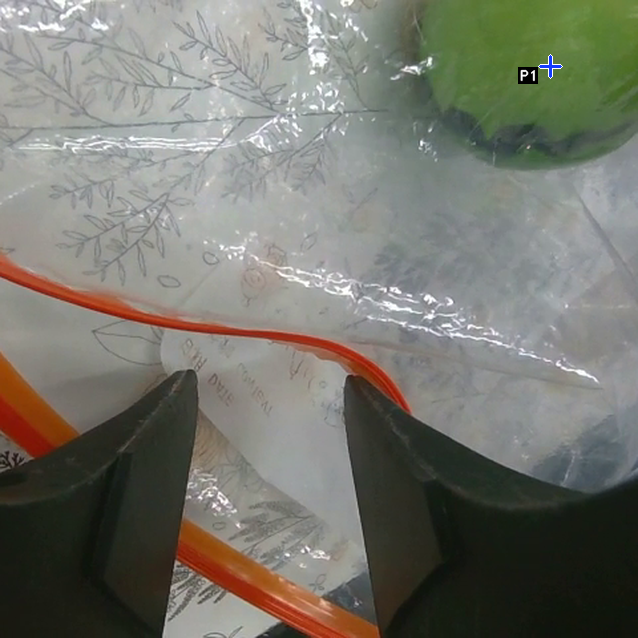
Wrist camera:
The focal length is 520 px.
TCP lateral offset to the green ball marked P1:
Right: 3.1 inches.
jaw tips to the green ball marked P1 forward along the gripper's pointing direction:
2.6 inches.
